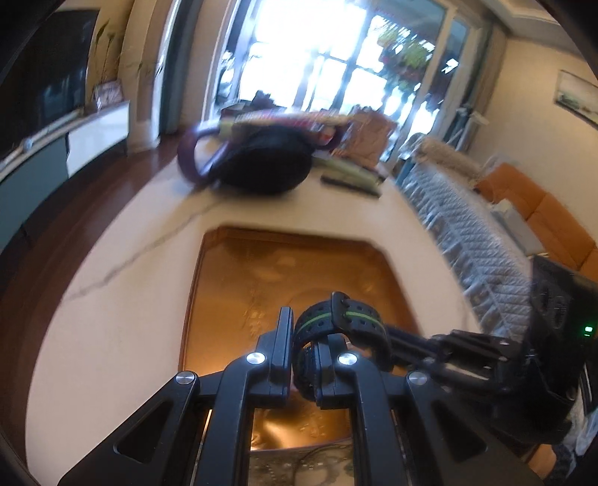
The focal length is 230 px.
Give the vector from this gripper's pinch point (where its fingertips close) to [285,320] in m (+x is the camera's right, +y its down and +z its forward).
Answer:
(-0.007, -0.003, -0.026)

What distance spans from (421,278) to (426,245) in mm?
123

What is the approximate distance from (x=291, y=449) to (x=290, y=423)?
2.5cm

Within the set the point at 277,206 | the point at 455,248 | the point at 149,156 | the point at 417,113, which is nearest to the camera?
the point at 277,206

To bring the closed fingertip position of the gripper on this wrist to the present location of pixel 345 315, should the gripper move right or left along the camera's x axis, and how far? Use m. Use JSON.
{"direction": "right", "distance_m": 0.020}

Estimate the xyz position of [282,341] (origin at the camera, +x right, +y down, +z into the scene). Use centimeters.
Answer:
(-0.7, 3.6, 8.9)

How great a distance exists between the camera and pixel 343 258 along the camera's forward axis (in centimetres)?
31.8

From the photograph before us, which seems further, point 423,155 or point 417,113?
point 417,113

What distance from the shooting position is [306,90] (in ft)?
5.31

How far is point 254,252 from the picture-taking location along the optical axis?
0.28 meters

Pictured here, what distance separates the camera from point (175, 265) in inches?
9.23

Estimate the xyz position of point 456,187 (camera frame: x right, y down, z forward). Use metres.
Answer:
(0.873, -0.367, 1.032)

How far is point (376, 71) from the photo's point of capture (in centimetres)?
158.5

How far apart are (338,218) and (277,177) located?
13.0cm

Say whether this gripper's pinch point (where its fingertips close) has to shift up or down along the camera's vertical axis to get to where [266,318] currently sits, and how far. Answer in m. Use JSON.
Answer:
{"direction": "down", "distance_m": 0.030}

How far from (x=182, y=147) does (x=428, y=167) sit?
143.1 centimetres

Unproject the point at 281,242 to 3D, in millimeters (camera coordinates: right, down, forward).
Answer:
(-25, -15, 307)

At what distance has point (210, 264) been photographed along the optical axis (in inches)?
9.80

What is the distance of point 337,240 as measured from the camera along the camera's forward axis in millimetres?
326

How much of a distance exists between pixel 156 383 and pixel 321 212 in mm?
350

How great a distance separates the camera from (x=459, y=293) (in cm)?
34.5

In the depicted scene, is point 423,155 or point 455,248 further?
point 423,155

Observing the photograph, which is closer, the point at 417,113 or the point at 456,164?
the point at 456,164

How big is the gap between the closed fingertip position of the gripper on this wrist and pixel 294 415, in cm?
10.3

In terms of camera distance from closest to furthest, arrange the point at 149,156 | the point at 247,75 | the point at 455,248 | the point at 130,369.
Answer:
1. the point at 130,369
2. the point at 455,248
3. the point at 149,156
4. the point at 247,75

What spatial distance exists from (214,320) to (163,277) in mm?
78

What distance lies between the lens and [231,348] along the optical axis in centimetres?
18.8
